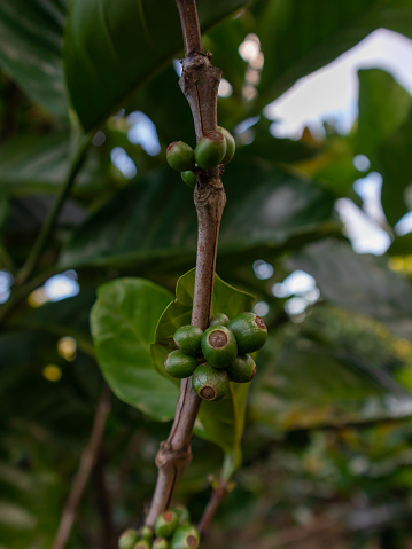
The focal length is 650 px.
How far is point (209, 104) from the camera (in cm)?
20.2
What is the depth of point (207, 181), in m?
0.20
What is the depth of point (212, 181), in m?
0.20
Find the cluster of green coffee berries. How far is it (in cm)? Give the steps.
Location: (217, 353)
Endpoints: (172, 376), (265, 327)
Size in pixels = sqrt((265 - 172)^2 + (376 - 327)^2) = 105 px
True size: about 3.3 cm
Distance = focal length * true size / size in pixels = 650 * 3.3 / 105 = 20.4 cm
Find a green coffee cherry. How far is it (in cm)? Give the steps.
Location: (248, 331)
Endpoints: (241, 313), (255, 350)
Size in pixels = sqrt((255 - 241)^2 + (350 - 313)^2) = 40 px
True size: about 1.3 cm
Distance = focal length * true size / size in pixels = 650 * 1.3 / 40 = 21.1 cm
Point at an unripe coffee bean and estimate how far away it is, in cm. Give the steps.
Location: (219, 346)
Endpoints: (214, 326), (224, 367)
Size in pixels = sqrt((224 - 214)^2 + (367 - 326)^2) = 42 px
True size: about 1.3 cm
Distance = focal length * true size / size in pixels = 650 * 1.3 / 42 = 20.1 cm
